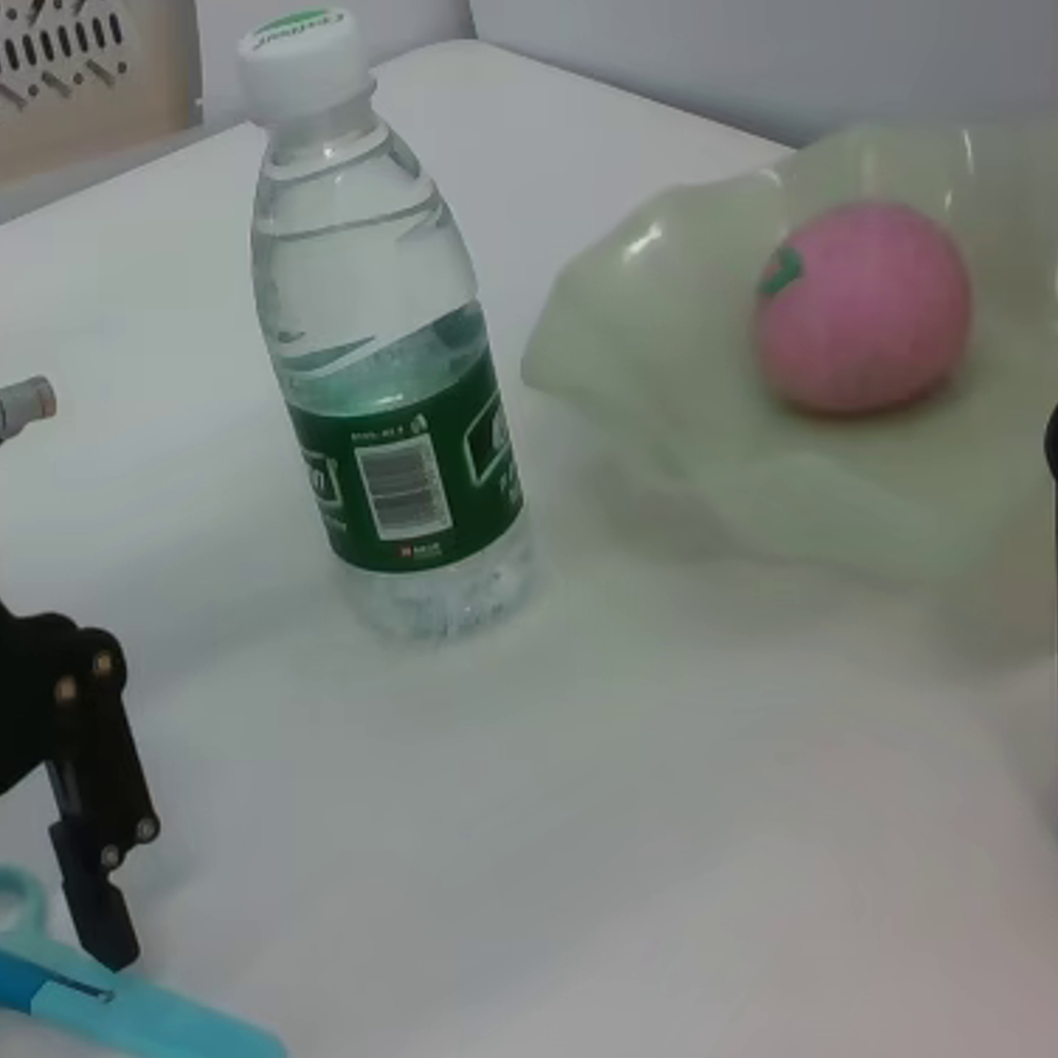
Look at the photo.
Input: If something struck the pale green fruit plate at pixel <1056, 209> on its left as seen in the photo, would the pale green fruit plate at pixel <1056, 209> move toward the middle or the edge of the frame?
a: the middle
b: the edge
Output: b
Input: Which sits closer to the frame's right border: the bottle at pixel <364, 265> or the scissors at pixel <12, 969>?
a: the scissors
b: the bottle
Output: b
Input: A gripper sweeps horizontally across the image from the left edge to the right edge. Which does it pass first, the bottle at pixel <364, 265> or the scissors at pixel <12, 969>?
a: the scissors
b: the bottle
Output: a
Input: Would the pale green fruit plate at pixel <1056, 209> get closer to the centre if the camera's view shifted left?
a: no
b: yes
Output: a
